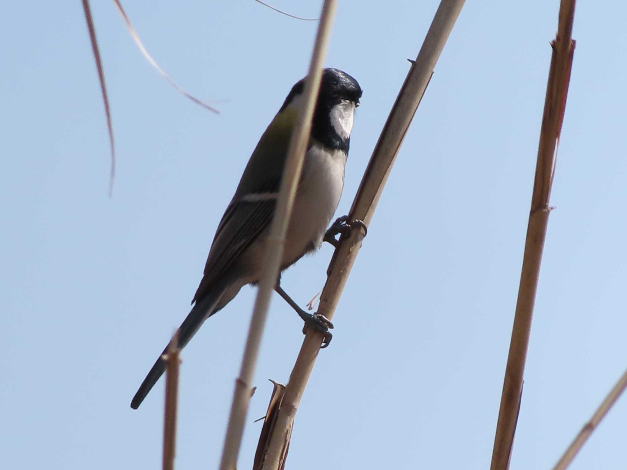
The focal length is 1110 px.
How much is the width of the small bird?
0.037 m
real length of the small bird?
0.134 m
How far from the camera would you say the small bird is?
0.375 m
